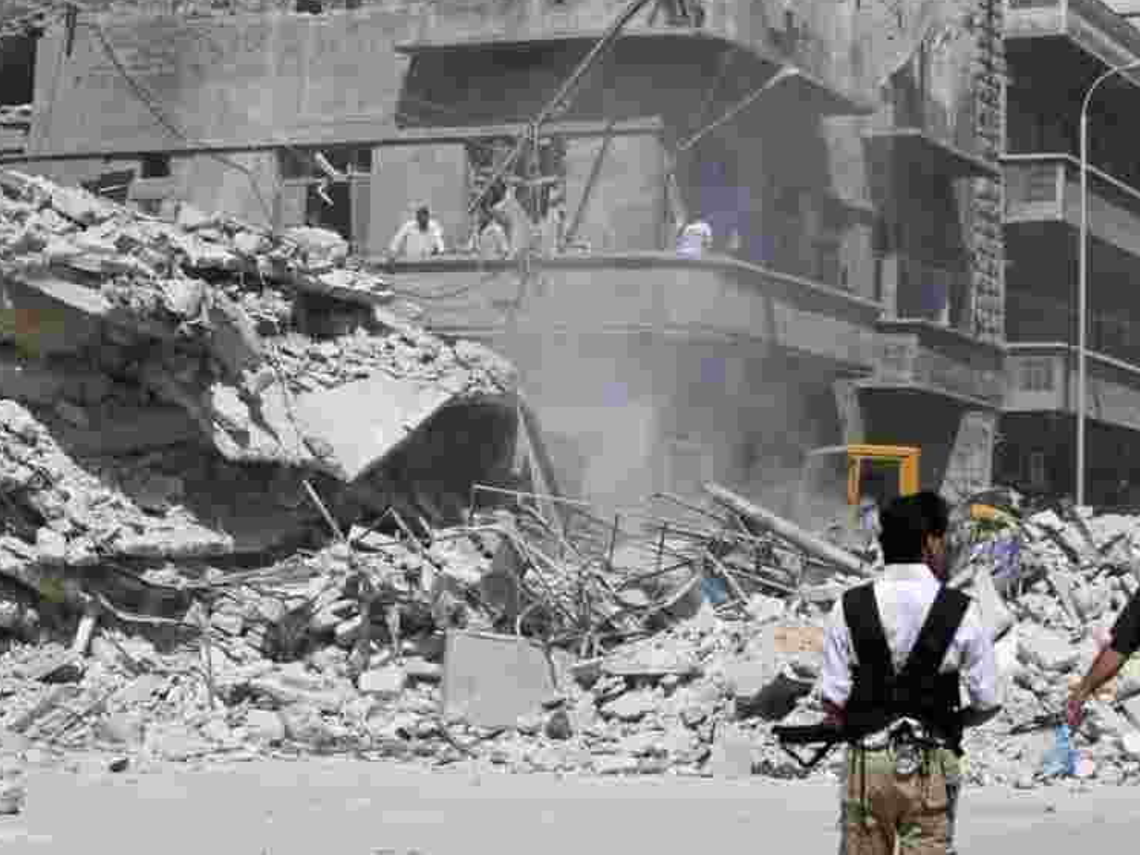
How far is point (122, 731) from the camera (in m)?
21.281
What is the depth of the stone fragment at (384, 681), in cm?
2339.1
